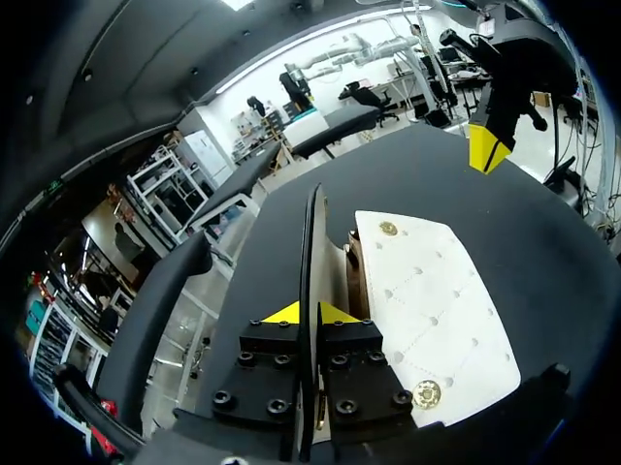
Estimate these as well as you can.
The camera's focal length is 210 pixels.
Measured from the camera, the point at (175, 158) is 3.2 m away.
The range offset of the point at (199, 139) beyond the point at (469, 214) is 3.9 m.
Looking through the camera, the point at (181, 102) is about 4.0 m away.
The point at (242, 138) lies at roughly 5.1 m from the camera.
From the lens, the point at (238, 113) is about 4.8 m away.
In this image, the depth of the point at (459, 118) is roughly 1.5 m.
